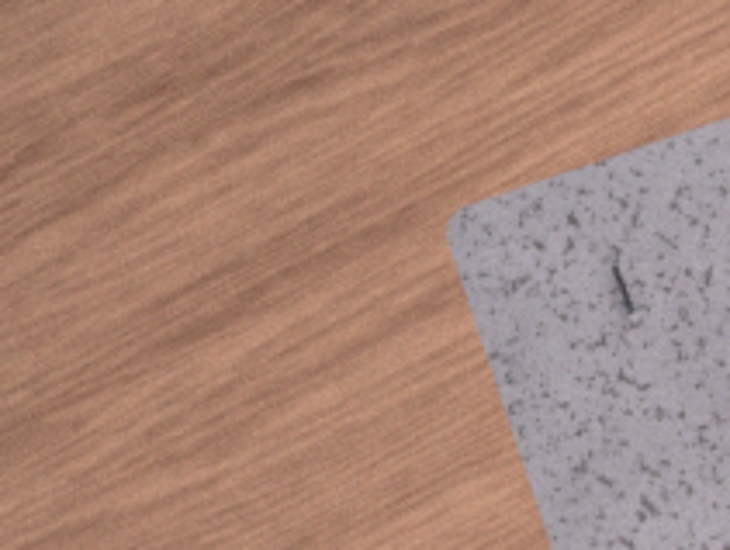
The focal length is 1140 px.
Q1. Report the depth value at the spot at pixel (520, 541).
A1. Approximately 0.468 metres.

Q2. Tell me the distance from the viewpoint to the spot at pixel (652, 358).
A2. Approximately 0.450 metres.

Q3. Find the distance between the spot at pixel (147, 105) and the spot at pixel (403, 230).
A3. Approximately 0.117 metres.

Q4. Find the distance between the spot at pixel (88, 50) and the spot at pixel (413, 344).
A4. Approximately 0.179 metres.

